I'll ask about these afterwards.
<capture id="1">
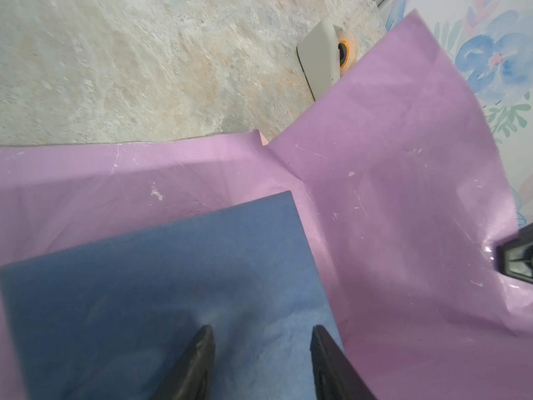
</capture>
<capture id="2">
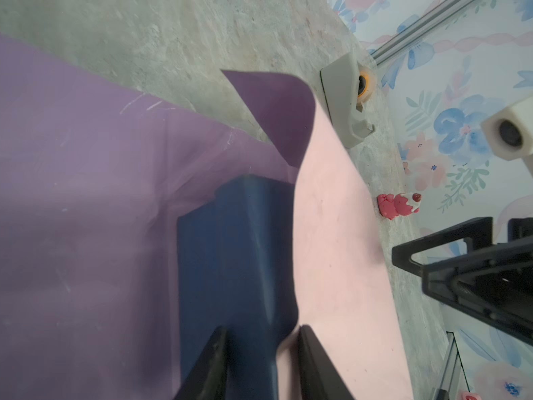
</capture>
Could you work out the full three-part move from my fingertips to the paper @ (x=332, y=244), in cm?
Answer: right: 3.6, then up: 1.5, then forward: 3.8
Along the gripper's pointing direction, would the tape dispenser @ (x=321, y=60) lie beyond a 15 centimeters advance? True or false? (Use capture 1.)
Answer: true
